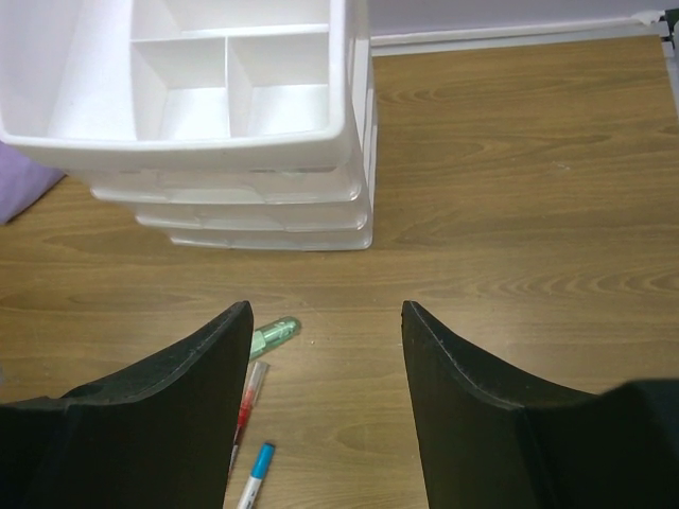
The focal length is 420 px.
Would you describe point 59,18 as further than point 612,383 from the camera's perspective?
No

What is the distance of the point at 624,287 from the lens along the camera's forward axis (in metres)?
0.410

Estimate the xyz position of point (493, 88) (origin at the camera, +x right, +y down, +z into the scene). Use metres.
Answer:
(0.179, -0.199, 0.489)

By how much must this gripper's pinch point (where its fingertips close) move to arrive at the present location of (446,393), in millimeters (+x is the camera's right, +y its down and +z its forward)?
(27, 8, -65)

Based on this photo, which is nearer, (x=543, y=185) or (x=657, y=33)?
(x=543, y=185)

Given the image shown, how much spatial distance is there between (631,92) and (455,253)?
0.908 ft

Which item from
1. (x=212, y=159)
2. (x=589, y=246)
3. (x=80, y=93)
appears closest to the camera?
(x=212, y=159)

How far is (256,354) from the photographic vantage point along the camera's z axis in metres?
0.433

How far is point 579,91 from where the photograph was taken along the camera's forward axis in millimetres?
473

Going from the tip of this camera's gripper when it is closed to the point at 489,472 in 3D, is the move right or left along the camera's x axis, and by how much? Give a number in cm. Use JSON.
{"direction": "right", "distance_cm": 2.9}

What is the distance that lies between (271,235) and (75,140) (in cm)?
20.6

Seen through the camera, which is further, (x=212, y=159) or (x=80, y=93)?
(x=80, y=93)

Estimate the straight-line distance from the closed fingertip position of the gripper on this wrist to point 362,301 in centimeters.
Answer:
29.4

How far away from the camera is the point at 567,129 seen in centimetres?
46.3

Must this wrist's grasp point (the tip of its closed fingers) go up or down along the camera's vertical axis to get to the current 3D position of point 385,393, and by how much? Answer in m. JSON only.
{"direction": "down", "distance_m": 0.117}

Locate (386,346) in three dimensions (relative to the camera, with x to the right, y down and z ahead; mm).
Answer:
(45, 91, 426)

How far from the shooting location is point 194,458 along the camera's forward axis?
0.091 metres

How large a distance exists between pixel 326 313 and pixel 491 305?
0.171m

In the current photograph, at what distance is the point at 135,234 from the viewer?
0.497 metres

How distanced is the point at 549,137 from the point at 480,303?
8.15 inches

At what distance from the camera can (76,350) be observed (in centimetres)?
46.8

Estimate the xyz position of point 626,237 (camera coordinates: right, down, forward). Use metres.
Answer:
(0.292, -0.020, 0.423)

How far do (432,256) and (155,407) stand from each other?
0.394 meters

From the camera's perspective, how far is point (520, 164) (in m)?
0.459

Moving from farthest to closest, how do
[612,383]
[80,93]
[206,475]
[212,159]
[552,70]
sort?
[552,70], [612,383], [80,93], [212,159], [206,475]

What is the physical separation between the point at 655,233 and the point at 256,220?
0.402 m

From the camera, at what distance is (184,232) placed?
1.478ft
